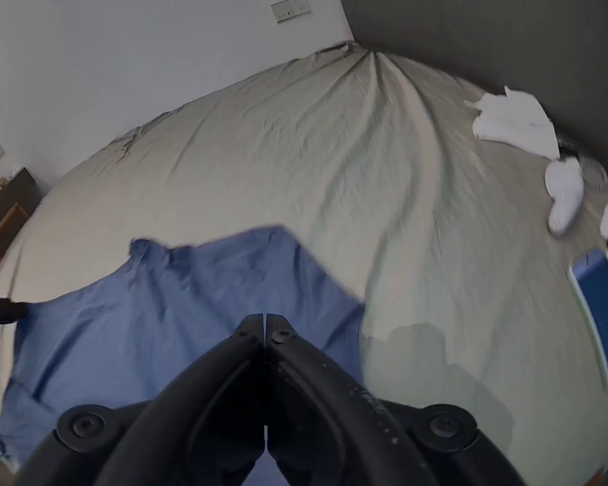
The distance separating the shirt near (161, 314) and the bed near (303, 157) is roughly thirty-five centimetres.
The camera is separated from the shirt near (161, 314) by thirty-one centimetres.
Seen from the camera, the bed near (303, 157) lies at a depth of forty-five centimetres.
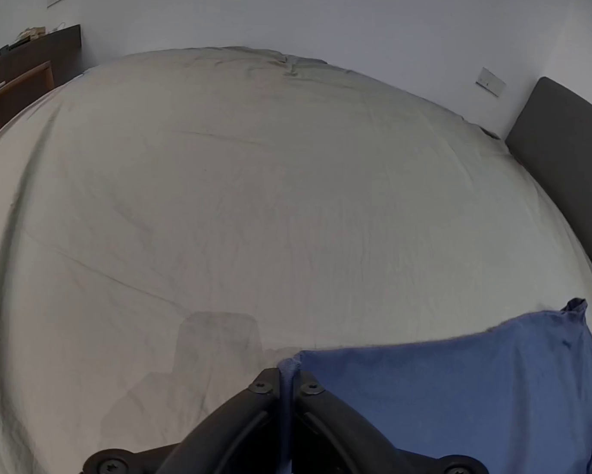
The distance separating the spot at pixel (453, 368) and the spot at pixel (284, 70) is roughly seventy-eight centimetres.
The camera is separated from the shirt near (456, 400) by thirteen centimetres.
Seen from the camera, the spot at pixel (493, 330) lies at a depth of eighteen centimetres.
